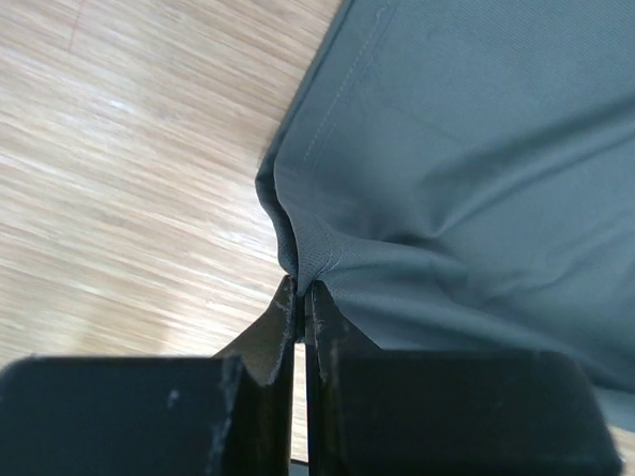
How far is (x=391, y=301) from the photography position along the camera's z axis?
0.263 meters

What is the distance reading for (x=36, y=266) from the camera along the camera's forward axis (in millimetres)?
244

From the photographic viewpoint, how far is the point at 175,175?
0.227 meters

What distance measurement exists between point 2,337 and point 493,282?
0.317 m

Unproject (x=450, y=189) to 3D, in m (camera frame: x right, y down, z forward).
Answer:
(0.077, -0.028, 0.243)

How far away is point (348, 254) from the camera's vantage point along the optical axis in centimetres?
24.1

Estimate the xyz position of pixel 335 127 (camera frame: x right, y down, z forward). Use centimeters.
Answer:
(1.0, -5.9, 22.3)

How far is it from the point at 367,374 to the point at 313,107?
19.8cm

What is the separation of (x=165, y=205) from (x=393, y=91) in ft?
0.455

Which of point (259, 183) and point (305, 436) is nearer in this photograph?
point (259, 183)

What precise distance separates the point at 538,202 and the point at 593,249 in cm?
5.7

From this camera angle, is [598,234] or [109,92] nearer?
[109,92]

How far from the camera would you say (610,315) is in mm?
294

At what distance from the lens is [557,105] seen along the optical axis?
0.745ft

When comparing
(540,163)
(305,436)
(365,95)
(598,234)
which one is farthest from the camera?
(305,436)

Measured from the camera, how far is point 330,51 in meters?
0.205

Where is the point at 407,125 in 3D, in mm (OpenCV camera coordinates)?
(48, -61, 226)

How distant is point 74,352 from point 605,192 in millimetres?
351

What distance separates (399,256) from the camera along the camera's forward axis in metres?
0.253

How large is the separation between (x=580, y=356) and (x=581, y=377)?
0.329m

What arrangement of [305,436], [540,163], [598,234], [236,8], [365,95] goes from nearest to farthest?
[236,8]
[365,95]
[540,163]
[598,234]
[305,436]

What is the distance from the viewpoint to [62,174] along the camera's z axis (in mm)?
221
